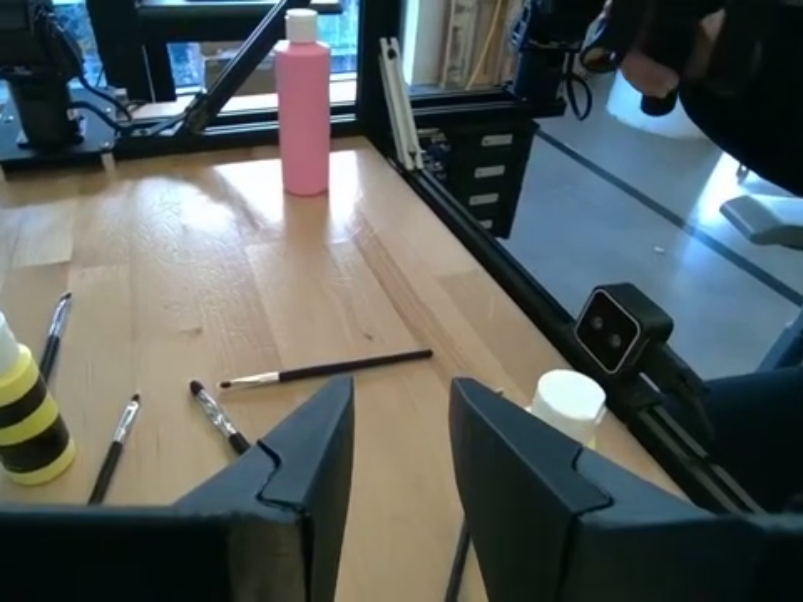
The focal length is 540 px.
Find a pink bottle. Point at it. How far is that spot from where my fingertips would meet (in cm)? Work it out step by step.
Where the fingertips would meet: at (399, 401), depth ~ 11.0 cm
Pink bottle: at (301, 52), depth ~ 46.4 cm
Ahead = object depth - fingertip depth = 46.4 - 11.0 = 35.4 cm
Right of the fingertips ~ -5.1 cm
Down from the fingertips ~ -23.7 cm
Distance = sqrt(ahead**2 + right**2 + down**2) = sqrt(35.4**2 + (-5.1)**2 + (-23.7)**2) = 42.9 cm
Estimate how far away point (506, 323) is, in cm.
40.4
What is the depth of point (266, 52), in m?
0.574
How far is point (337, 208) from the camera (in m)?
0.530
